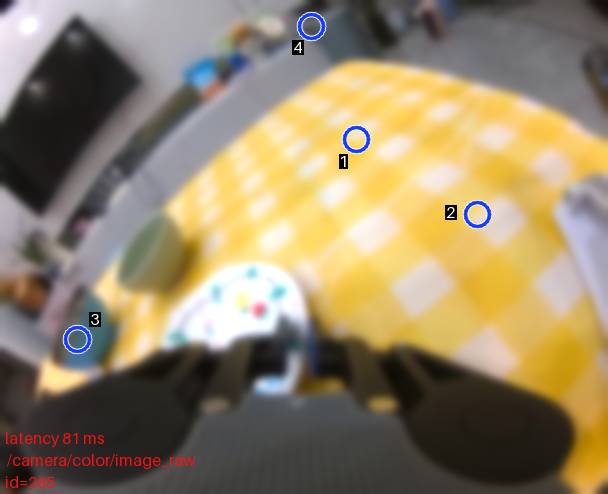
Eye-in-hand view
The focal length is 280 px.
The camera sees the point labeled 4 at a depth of 1083 mm.
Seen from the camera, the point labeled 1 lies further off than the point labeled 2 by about 108 mm.
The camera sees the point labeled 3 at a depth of 256 mm.
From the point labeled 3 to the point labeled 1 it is 388 mm.
